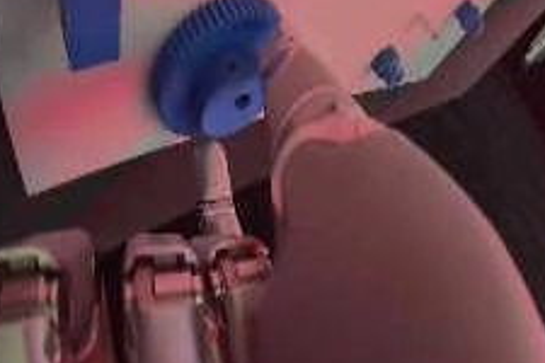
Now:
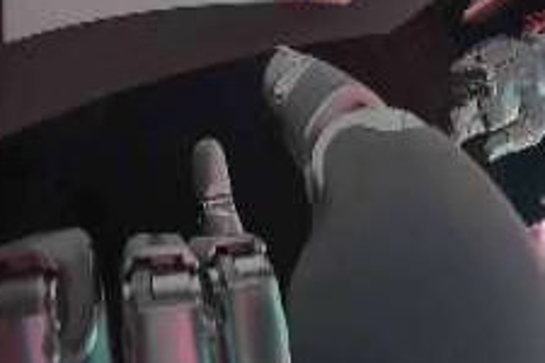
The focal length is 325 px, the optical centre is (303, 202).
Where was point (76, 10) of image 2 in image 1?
[111, 150]
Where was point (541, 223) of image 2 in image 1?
out of view
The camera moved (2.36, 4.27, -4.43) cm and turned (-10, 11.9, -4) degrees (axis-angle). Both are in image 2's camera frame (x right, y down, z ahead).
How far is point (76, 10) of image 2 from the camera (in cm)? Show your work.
In image 1: (111, 150)
Lens distortion: too large to triangulate
Depth by eye ≈ 14.7 cm
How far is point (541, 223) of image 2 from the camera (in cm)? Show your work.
In image 1: out of view, so can't triangulate
Depth by eye ≈ 220.6 cm
